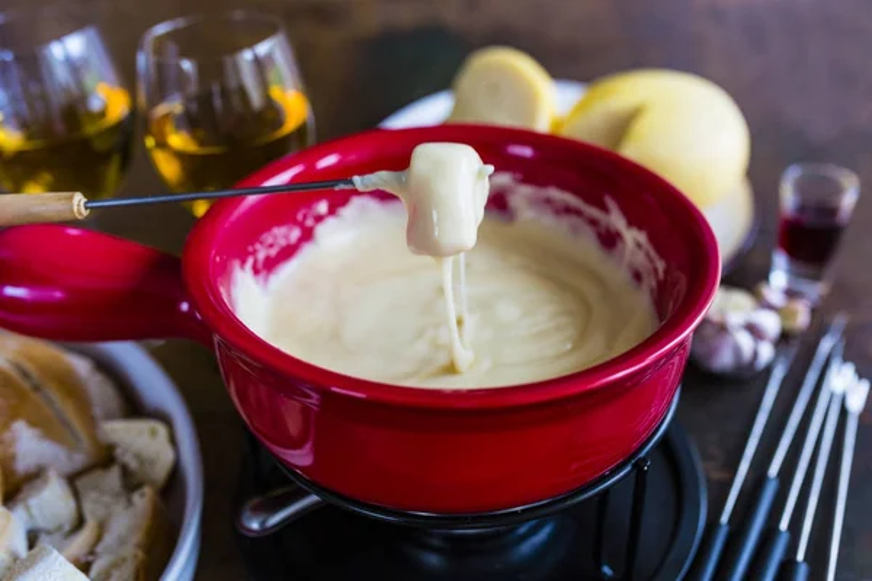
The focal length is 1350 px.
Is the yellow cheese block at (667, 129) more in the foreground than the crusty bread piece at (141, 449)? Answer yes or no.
no
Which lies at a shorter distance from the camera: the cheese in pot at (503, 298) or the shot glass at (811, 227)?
the cheese in pot
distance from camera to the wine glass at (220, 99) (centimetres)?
around 64.2 cm
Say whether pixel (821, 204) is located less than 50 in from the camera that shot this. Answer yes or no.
yes
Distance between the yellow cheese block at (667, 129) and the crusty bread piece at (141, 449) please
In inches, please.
around 11.4 in
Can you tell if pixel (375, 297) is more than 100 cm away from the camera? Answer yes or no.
no
